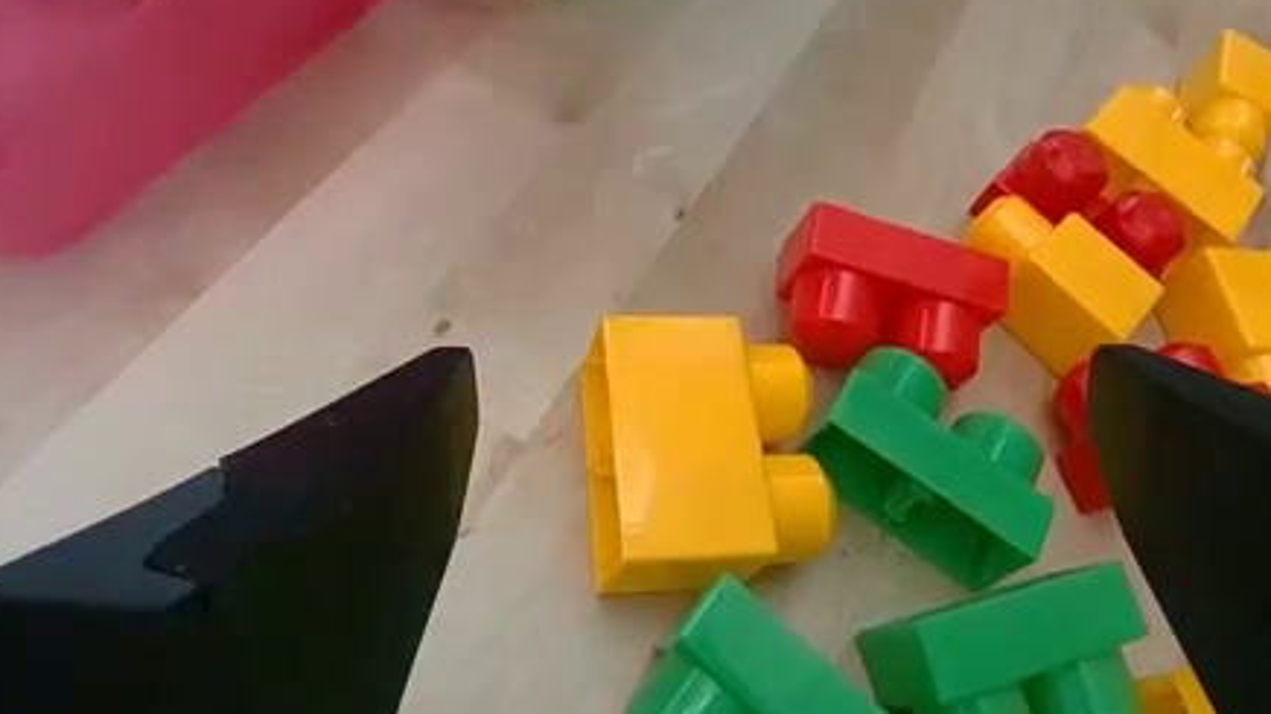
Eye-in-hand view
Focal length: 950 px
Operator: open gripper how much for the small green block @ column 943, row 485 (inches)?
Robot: 1.6
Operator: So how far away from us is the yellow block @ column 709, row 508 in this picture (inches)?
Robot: 9.0
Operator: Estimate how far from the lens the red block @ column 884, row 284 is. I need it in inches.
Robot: 11.0
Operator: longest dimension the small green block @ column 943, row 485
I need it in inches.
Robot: 2.5
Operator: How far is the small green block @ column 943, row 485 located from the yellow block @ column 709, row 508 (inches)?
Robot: 2.5
